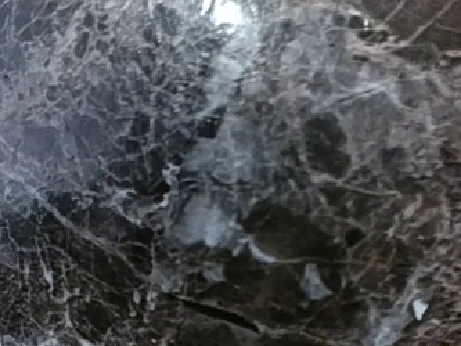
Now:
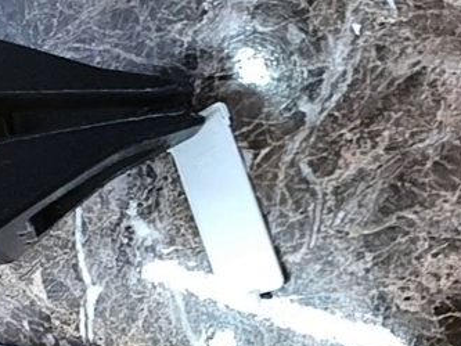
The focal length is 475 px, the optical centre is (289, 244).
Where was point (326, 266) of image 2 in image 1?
out of view
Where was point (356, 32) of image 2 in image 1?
[417, 315]
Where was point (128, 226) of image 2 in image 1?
out of view
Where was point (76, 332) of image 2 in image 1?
out of view
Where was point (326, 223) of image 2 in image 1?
out of view
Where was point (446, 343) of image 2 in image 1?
out of view
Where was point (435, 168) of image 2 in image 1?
out of view
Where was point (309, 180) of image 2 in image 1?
out of view
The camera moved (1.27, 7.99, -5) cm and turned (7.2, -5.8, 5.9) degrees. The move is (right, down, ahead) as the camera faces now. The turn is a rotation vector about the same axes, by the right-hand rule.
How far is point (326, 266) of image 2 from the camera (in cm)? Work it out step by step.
Match in image 1: out of view, so can't triangulate
Estimated depth ≈ 14.3 cm
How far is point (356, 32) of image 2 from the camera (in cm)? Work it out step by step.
Match in image 1: (417, 315)
Lens distortion: too large to triangulate
Estimated depth ≈ 12.5 cm
